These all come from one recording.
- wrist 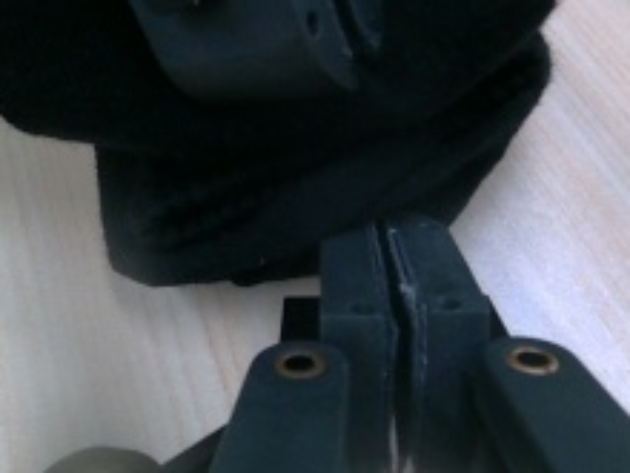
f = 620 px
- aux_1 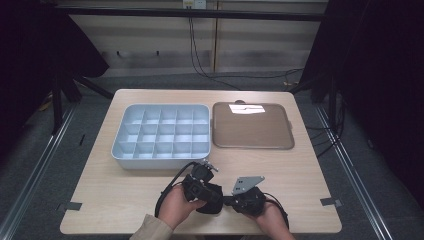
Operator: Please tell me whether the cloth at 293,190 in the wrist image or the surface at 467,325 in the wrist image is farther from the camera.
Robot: The cloth at 293,190 in the wrist image.
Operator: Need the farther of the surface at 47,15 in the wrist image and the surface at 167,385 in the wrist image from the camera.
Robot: The surface at 167,385 in the wrist image.
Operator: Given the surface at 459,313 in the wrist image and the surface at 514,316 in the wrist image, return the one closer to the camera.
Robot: The surface at 459,313 in the wrist image.
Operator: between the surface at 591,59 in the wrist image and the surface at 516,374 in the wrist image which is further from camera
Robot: The surface at 591,59 in the wrist image.
